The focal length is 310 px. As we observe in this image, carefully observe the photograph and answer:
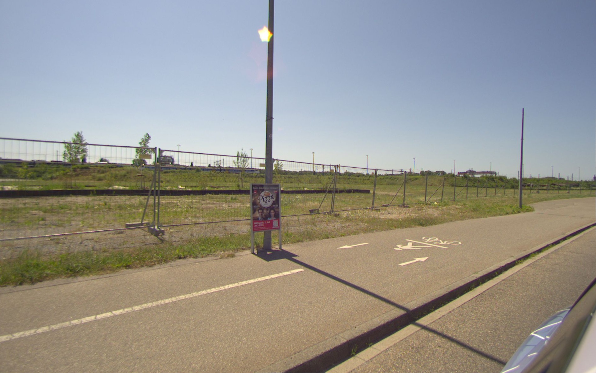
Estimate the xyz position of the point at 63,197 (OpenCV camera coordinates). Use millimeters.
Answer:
(-17721, 1095, 23729)

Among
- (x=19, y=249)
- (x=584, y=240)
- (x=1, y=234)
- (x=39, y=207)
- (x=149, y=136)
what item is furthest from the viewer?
(x=149, y=136)

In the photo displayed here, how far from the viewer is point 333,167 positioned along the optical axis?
12.1m

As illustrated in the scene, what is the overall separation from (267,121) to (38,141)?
446cm

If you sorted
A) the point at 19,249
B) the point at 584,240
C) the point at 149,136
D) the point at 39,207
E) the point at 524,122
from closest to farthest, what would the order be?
the point at 19,249
the point at 584,240
the point at 39,207
the point at 524,122
the point at 149,136

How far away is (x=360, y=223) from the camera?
993 cm

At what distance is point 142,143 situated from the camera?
31.9m

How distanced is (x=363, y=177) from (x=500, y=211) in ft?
24.5

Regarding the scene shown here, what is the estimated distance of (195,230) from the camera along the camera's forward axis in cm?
800

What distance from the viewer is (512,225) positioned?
1087 centimetres

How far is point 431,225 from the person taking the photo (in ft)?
33.4

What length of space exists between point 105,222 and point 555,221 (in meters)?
16.4

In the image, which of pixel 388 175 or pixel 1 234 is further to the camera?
pixel 388 175

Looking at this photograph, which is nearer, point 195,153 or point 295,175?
point 195,153

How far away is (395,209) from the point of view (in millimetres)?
16331

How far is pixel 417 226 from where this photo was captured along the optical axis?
9.72 meters

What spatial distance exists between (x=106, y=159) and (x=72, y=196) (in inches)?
865

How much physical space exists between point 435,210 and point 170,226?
1253 centimetres

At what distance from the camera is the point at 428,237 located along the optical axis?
7.94m

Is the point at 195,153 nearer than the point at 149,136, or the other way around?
the point at 195,153

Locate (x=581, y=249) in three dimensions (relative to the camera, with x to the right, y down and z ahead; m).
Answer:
(6.72, 1.49, 7.21)

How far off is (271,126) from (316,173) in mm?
5619

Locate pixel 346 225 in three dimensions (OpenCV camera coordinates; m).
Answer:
(1.57, 1.23, 9.17)
